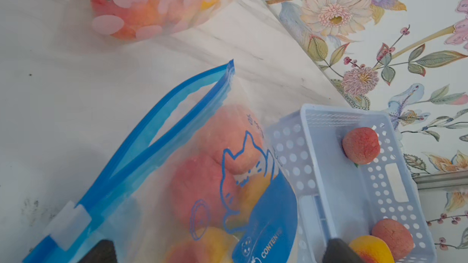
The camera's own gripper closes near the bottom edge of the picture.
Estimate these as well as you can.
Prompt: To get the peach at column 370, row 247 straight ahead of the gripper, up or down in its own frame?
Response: down

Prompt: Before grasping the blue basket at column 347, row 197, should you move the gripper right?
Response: yes

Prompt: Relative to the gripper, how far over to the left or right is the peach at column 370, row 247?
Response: 21.7 centimetres right

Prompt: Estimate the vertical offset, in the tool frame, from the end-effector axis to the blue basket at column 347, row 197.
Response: 25.0 centimetres down

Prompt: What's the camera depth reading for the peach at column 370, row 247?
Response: 37.2 centimetres

